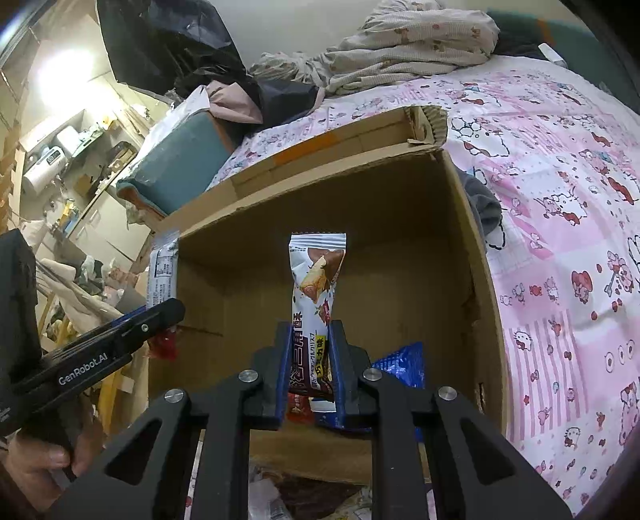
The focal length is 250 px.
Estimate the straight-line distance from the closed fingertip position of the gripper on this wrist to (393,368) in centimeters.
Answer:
8.0

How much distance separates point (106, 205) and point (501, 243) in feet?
9.728

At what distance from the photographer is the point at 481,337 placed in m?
0.114

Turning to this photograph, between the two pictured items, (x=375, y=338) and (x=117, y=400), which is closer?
(x=375, y=338)

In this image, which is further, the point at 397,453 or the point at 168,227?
the point at 168,227

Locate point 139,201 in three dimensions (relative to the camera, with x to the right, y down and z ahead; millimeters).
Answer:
(-397, -150, 462)

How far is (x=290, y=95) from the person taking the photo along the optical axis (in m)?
0.720

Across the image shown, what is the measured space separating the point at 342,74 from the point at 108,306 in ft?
5.892

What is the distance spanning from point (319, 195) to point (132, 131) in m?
3.272

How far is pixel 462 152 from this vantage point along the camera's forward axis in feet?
0.929

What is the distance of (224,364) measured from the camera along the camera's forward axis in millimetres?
276

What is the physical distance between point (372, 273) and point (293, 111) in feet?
2.506

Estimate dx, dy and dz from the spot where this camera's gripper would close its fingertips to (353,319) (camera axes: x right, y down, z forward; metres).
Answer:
(0.039, 0.012, 0.093)

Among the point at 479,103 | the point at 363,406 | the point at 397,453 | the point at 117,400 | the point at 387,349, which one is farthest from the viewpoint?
the point at 117,400

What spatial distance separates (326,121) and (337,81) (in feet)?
0.923

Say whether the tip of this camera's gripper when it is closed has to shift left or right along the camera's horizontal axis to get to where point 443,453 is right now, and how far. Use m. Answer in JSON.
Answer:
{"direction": "right", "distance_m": 0.035}

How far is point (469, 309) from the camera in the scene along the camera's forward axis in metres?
0.147

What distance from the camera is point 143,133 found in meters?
2.194

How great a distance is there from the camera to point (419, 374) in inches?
6.07

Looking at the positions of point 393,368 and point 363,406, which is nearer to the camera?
point 363,406

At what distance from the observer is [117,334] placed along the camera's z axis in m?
0.101

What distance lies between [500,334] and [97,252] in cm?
275.1

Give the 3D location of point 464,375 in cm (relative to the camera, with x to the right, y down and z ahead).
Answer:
(12.2, 8.7, 15.2)

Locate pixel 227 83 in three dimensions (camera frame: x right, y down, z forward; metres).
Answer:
(-0.340, -0.755, 0.768)

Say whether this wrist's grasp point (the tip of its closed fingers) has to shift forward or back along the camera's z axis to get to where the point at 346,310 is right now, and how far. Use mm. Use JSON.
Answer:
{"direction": "forward", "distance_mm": 99}

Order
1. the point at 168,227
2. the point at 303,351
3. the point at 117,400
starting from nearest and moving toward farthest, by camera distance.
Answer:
the point at 303,351 → the point at 168,227 → the point at 117,400

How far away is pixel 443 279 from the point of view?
7.57 inches
